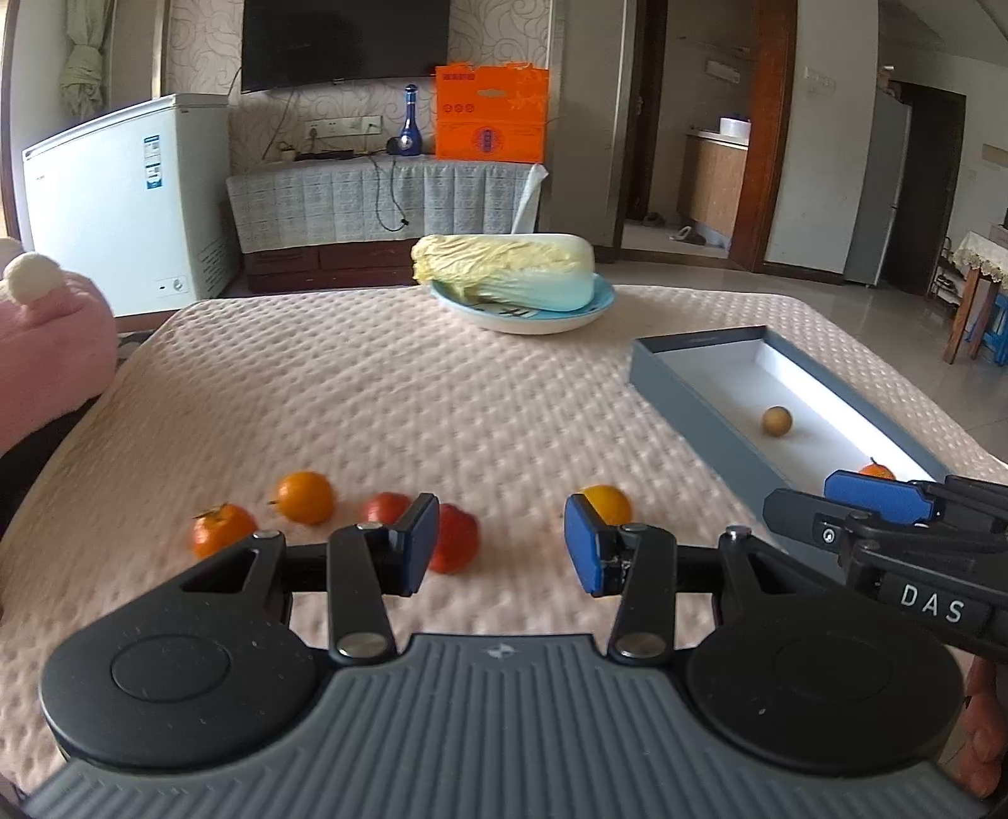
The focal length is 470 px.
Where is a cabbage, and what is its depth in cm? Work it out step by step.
Position in the image: (504, 278)
Edge pixels: (414, 269), (595, 273)
Span in the image = sqrt((595 - 414)^2 + (273 - 269)^2) = 181 px
Real span ≈ 19.2 cm
Depth = focal length * real span / span in the image = 470 * 19.2 / 181 = 49.9 cm
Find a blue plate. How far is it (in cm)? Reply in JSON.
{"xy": [535, 323], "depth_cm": 43.2}
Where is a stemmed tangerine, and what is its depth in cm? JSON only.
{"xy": [224, 528], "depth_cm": 20.1}
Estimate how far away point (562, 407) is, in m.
0.36
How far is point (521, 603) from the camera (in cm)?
21.7
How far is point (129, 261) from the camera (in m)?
1.28
